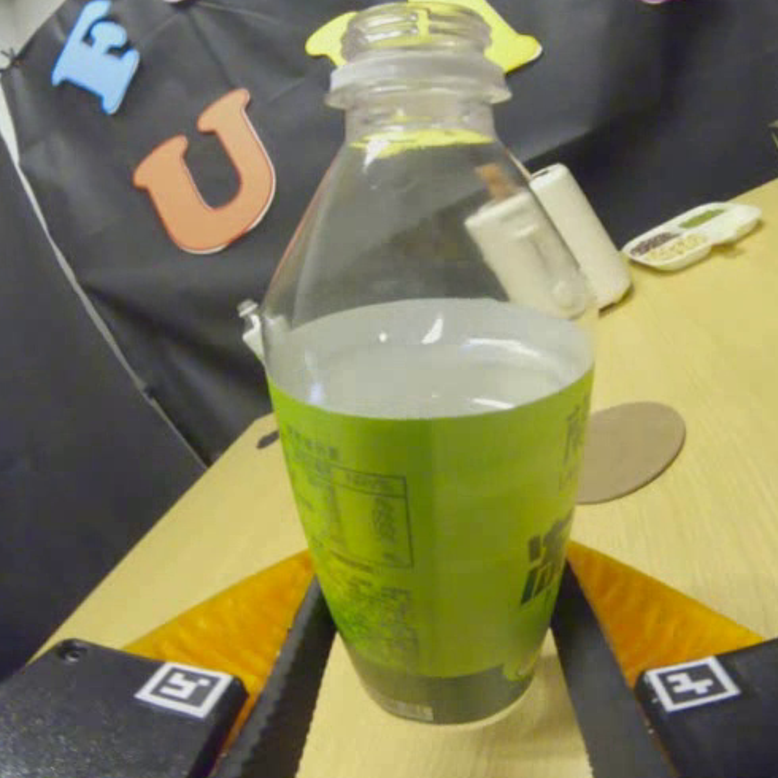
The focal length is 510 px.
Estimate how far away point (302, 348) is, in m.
0.079
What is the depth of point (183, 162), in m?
0.841
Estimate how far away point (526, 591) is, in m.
0.091
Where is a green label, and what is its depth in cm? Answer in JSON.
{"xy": [435, 496], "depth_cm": 7.7}
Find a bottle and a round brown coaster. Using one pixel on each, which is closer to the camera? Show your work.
Bottle: at (427, 302), depth ≈ 7.6 cm
Round brown coaster: at (632, 429), depth ≈ 31.4 cm
Depths: 7.6 < 31.4
Answer: bottle
